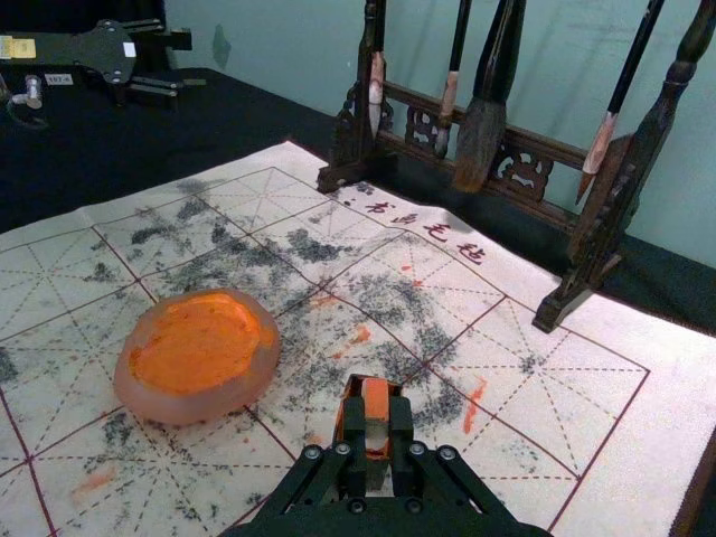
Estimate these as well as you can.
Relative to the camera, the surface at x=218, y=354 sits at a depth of 0.26 m.
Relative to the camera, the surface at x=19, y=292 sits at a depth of 0.32 m.
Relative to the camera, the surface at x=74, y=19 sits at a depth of 0.80 m.
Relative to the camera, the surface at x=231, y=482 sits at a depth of 0.21 m.
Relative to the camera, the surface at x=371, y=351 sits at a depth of 0.28 m.
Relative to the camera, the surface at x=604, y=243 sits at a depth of 0.29 m.
